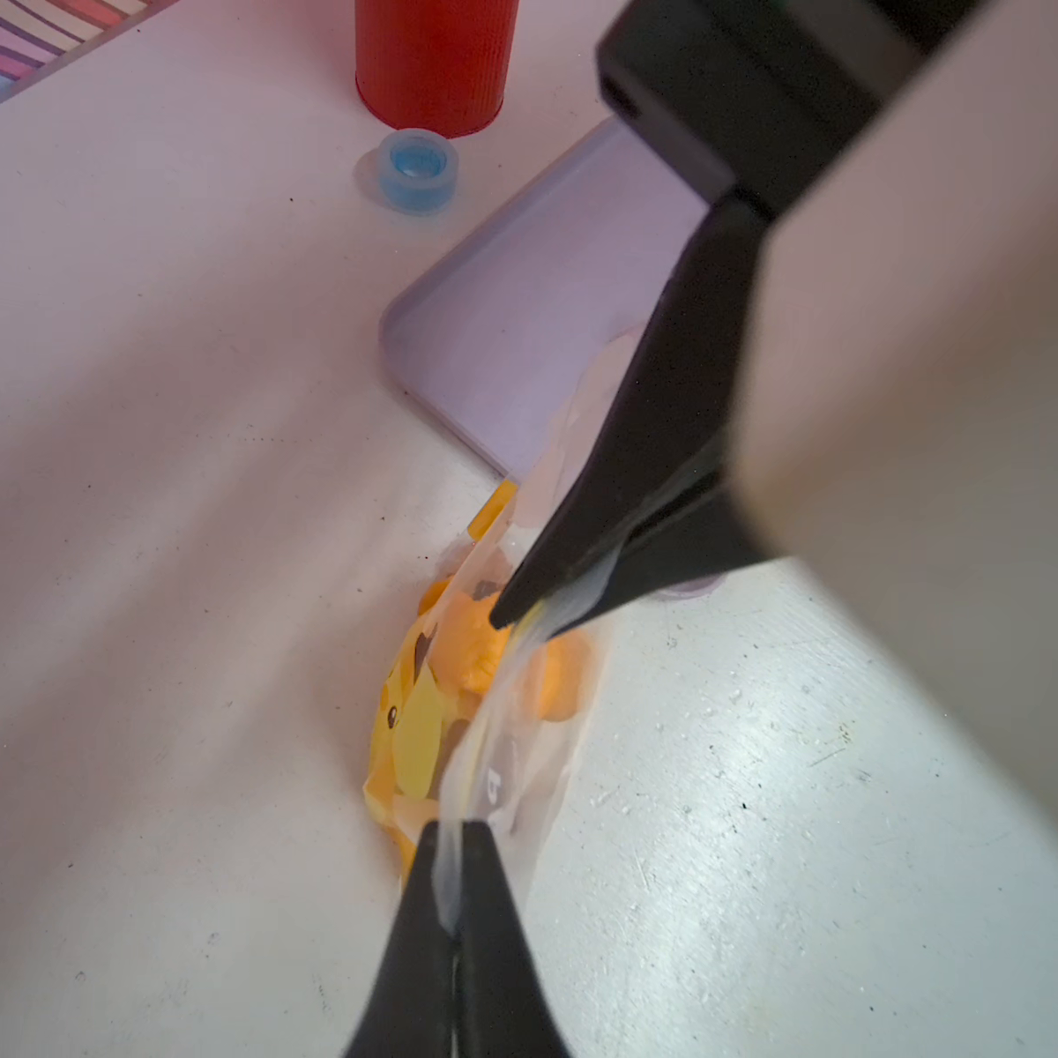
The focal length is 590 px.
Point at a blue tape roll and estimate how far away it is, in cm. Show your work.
Pixel: (414, 156)
Endpoints: (417, 129), (417, 213)
Size in the image = 213 − 129 = 84 px
Actual size ≈ 5.3 cm
Depth = focal length × actual size ÷ size in the image = 590 × 5.3 ÷ 84 = 37.2 cm
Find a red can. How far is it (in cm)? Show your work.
Pixel: (432, 46)
Endpoints: (356, 68), (506, 68)
Size in the image = 506 − 356 = 150 px
Actual size ≈ 10.0 cm
Depth = focal length × actual size ÷ size in the image = 590 × 10.0 ÷ 150 = 39.3 cm
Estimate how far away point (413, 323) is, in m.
0.340
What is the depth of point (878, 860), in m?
0.258
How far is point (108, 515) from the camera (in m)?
0.277
